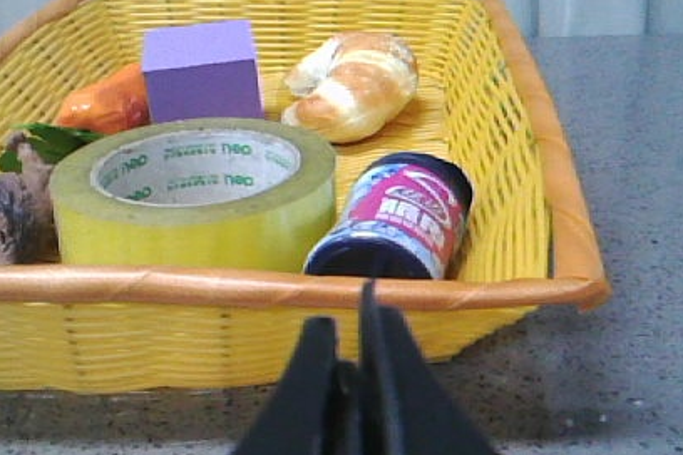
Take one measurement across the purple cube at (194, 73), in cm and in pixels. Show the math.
True span: about 5.9 cm
Endpoints: (145, 79), (257, 67)
Apparent span = sqrt((257 - 145)^2 + (79 - 67)^2) = 113 px
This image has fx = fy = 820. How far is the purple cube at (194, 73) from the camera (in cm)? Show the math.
Depth = focal length * true span / apparent span = 820 * 5.9 / 113 = 42.8 cm
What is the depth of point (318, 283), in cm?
22.7
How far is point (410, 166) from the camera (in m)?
0.320
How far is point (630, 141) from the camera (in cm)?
49.4
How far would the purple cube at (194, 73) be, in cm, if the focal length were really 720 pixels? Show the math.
Depth = focal length * true span / apparent span = 720 * 5.9 / 113 = 37.6 cm
